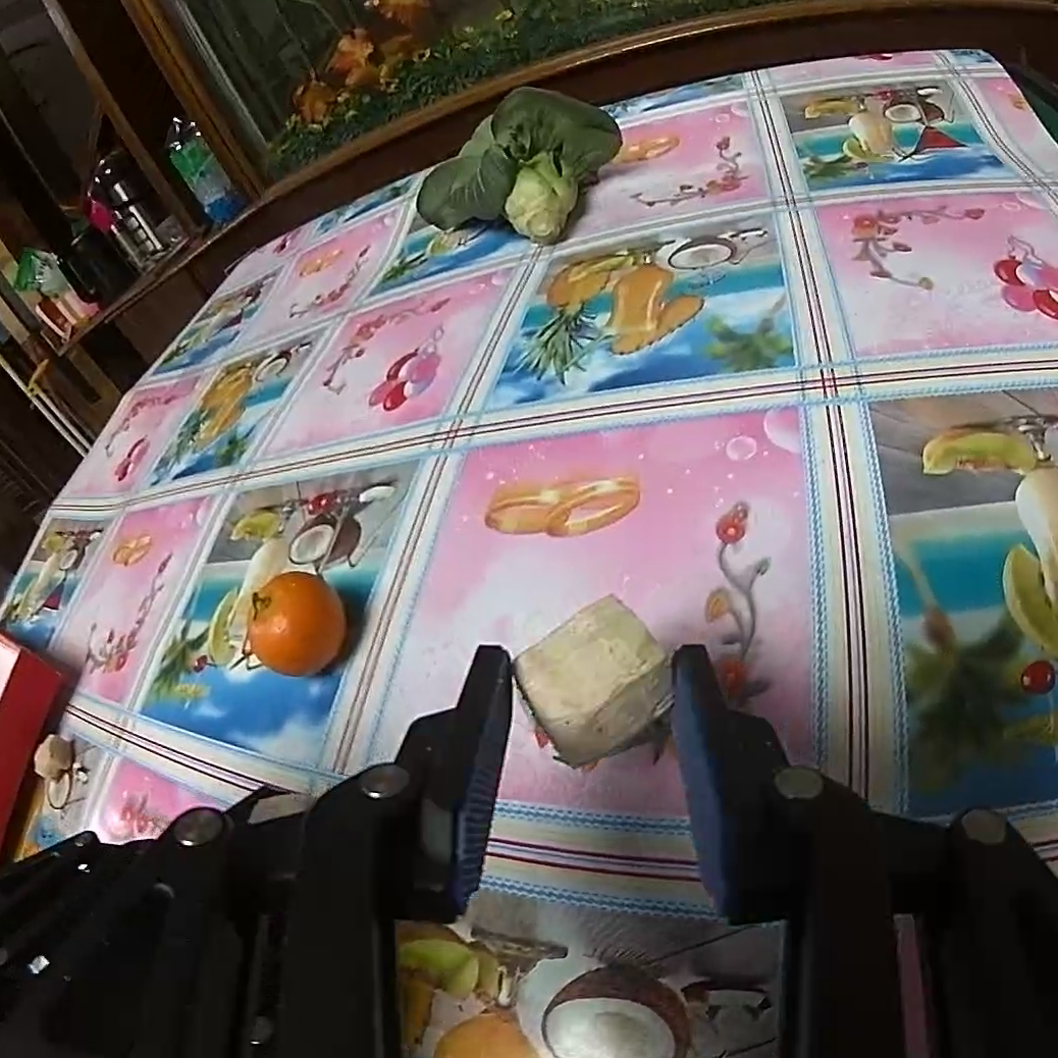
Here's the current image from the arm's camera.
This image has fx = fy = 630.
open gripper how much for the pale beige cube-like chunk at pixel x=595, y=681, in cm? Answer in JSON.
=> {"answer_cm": 2.6}
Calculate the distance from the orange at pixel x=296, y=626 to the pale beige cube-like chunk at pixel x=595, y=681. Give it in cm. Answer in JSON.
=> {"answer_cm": 11.6}
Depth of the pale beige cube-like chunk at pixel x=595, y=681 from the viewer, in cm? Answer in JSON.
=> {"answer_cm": 11.0}
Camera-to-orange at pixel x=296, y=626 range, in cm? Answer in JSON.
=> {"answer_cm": 18.0}
